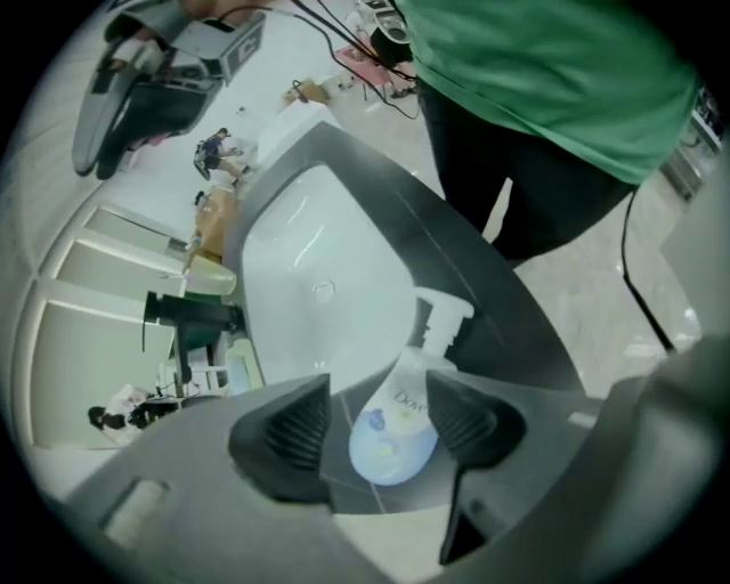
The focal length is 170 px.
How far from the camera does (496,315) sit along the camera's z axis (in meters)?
0.150

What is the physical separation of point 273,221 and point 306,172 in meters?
0.129

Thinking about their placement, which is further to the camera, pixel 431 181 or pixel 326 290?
pixel 431 181

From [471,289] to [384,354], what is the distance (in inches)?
4.69

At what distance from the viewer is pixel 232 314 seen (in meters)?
0.288

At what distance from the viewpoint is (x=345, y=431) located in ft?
0.625

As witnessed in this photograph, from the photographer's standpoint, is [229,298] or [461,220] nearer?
[461,220]

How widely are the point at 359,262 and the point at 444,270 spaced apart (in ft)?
0.355

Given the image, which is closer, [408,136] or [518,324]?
[518,324]

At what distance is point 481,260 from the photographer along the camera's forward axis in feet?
0.540

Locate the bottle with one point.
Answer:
(392, 431)

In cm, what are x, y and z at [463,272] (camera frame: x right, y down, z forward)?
(9.4, -1.7, 17.0)

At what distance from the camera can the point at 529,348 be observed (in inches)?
5.15

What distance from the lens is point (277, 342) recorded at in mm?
266

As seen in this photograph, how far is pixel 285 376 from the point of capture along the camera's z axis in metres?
0.242

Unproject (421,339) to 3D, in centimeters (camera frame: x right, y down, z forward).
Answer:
(5.1, 5.5, 17.7)

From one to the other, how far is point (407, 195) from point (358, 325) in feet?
0.602

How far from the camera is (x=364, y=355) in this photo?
8.06 inches
